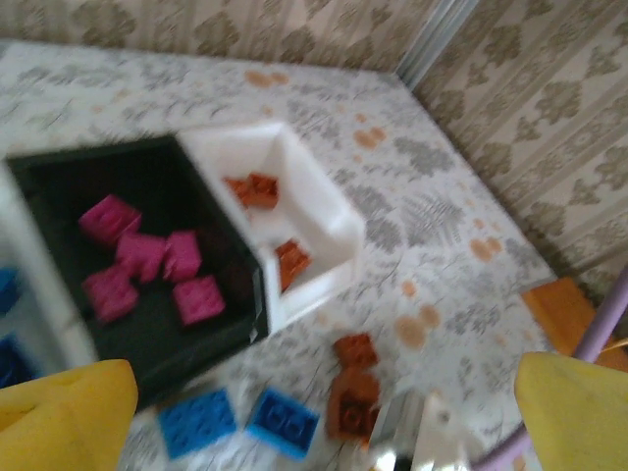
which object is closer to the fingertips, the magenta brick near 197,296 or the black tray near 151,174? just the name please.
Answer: The magenta brick.
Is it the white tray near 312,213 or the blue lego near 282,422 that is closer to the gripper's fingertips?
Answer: The blue lego.
